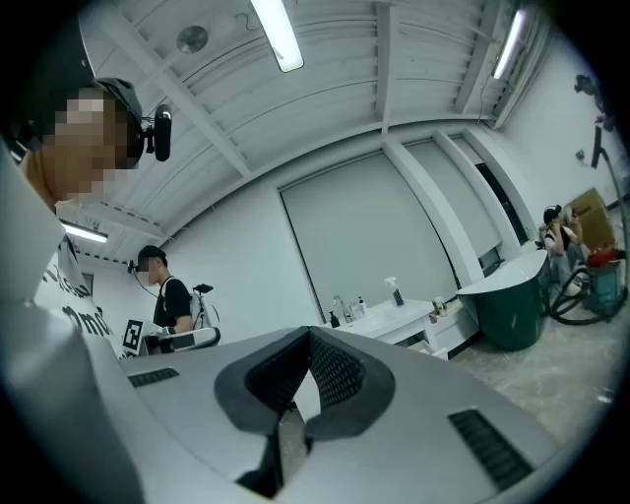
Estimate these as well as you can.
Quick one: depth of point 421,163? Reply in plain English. The photo places point 421,163 at a depth of 1.59 meters.
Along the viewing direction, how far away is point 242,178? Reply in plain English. The camera depth at point 242,178 is 1.70 meters.
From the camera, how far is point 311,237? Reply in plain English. The estimated depth of point 311,237 from the camera is 1.70 meters.
